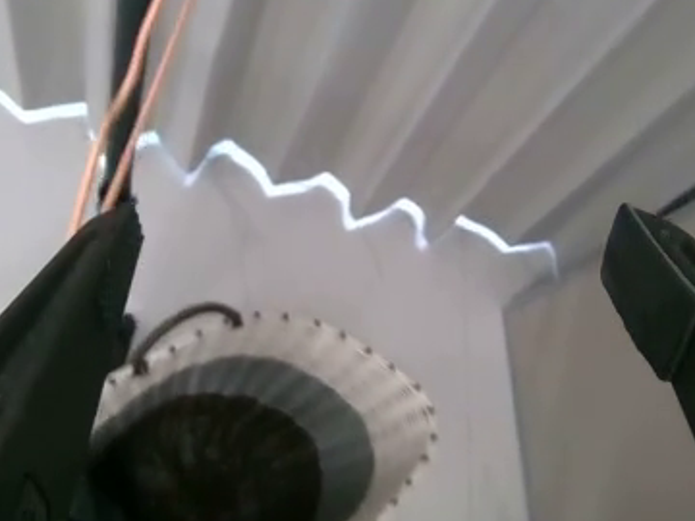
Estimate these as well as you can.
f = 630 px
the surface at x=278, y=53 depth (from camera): 43.5 inches
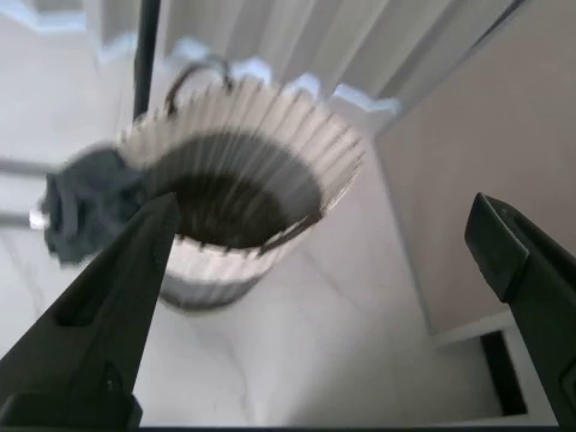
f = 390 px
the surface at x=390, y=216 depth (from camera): 54.0 inches
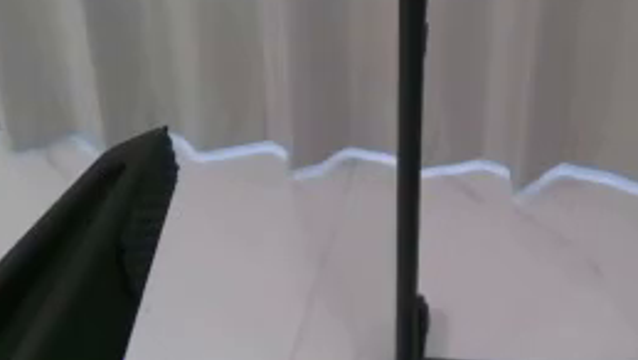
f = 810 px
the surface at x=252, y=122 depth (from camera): 61.1 inches
